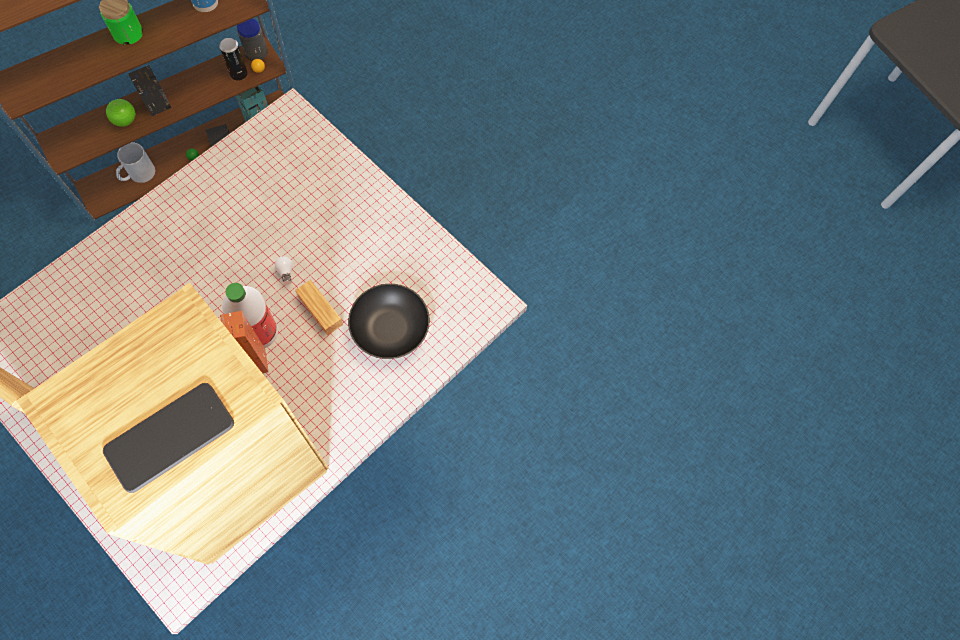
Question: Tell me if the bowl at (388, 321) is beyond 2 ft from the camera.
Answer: yes

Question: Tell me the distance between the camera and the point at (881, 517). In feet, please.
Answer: It's about 7.5 ft away.

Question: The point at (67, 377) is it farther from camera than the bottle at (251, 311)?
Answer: no

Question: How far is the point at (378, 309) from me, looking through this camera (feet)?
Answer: Around 4.9 ft.

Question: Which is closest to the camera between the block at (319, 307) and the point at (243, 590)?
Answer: Going with the block at (319, 307).

